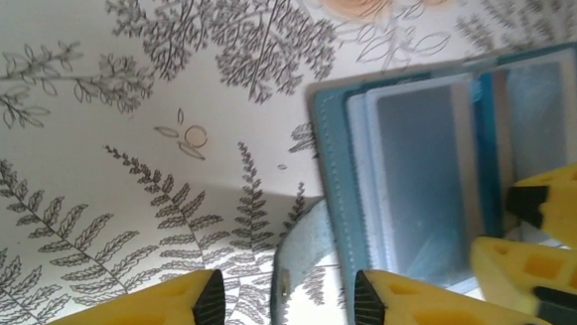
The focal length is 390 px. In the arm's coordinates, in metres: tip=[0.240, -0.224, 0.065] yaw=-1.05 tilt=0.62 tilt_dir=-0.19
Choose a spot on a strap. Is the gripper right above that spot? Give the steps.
Strap: at (299, 249)
Going straight down, the gripper lands at: (232, 243)
Gap right in the image ≈ 0.027 m
Gap up in the image ≈ -0.006 m
Image right, in the arm's axes = (cos(yaw), sin(yaw)) = (cos(-1.05), sin(-1.05)) = (0.498, -0.867)
Image up, in the arm's axes = (-sin(yaw), cos(yaw)) = (0.867, 0.498)
Move = gap right × image right + gap up × image up = 0.027 × (0.498, -0.867) + (-0.006) × (0.867, 0.498) = (0.008, -0.026) m
Target = tip + move = (0.240, -0.224) + (0.008, -0.026) = (0.248, -0.250) m
Distance to move = √(0.008² + (-0.026)²) = 0.027 m
Lined up (within 0.02 m)? 0.027 ≥ 0.02, so no
